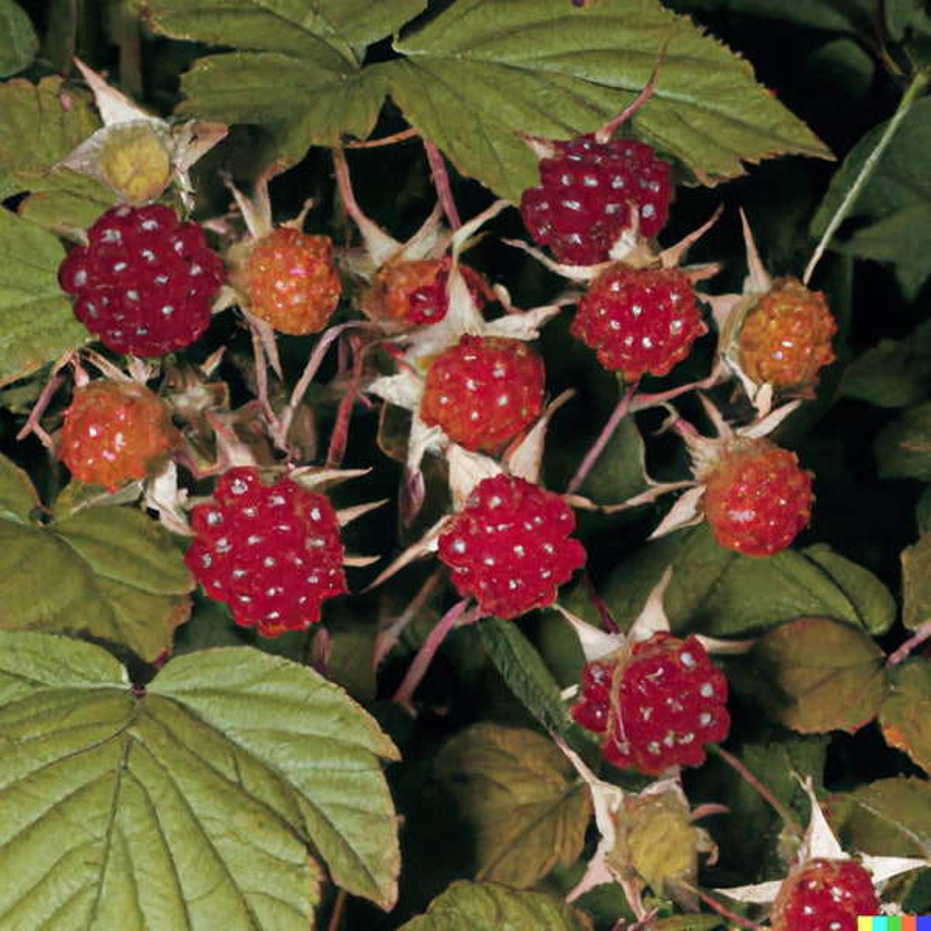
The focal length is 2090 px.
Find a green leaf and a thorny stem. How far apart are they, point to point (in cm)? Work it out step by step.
Green leaf: at (748, 587), depth ≈ 21.3 cm
Thorny stem: at (868, 169), depth ≈ 20.4 cm
Gap across the image ≈ 4.3 cm
Depth gap = 21.3 - 20.4 = 0.9 cm
Distance = √(gap across the image² + depth gap²) = √(4.3² + 0.9²) = 4.4 cm
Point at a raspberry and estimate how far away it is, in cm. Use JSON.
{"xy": [267, 551], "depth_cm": 18.3}
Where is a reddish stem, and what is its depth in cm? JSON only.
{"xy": [602, 439], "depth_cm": 19.9}
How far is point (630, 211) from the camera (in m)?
0.189
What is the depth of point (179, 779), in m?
0.186
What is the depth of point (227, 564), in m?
0.184
